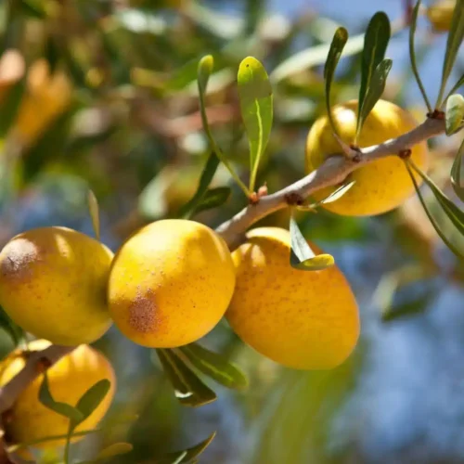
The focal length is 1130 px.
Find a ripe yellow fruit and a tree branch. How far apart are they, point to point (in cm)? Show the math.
Ripe yellow fruit: pixel (290, 305), depth ≈ 20.9 cm
Tree branch: pixel (324, 179), depth ≈ 20.7 cm
Gap in the image plane ≈ 2.4 cm
Depth gap = 20.9 − 20.7 = 0.2 cm
Total distance = √(gap in the image plane² + depth gap²) = √(2.4² + 0.2²) = 2.4 cm
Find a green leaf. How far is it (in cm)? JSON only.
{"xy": [204, 118], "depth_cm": 21.8}
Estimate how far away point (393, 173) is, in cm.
21.2
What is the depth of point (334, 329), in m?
0.211
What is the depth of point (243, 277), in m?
0.212
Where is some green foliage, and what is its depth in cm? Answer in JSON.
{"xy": [255, 110], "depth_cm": 21.5}
